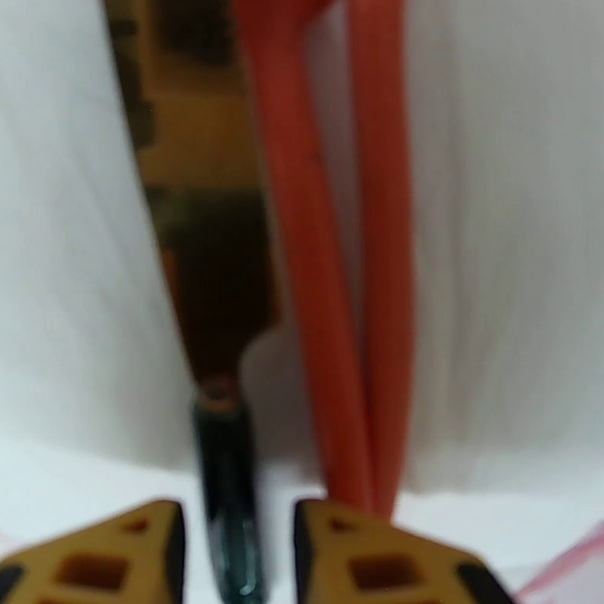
* **the orange handle @ (x=386, y=207) side relative to gripper (left/right):** Right
* **Image up/down needed from the gripper's centerline for the knife @ (x=208, y=269):** Up
* **the white paper napkin @ (x=7, y=222) fingertip range:** 72 mm
* **side shift to align with the orange fork @ (x=293, y=152):** 5 mm right
* **the knife @ (x=208, y=269) side-to-side offset relative to the gripper:** 7 mm left
* **the knife @ (x=208, y=269) along-axis offset from the jaw tips:** 11 mm
